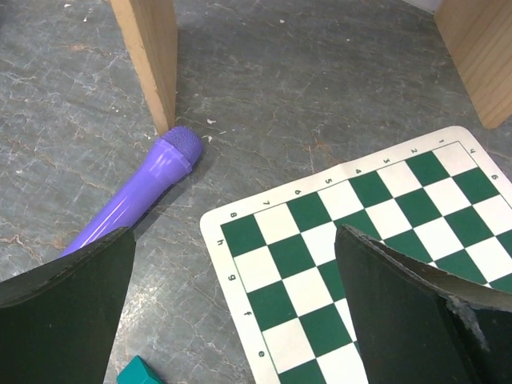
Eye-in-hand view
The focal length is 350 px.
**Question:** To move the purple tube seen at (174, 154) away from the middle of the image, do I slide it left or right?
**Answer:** left

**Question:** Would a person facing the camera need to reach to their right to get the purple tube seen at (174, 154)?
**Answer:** yes

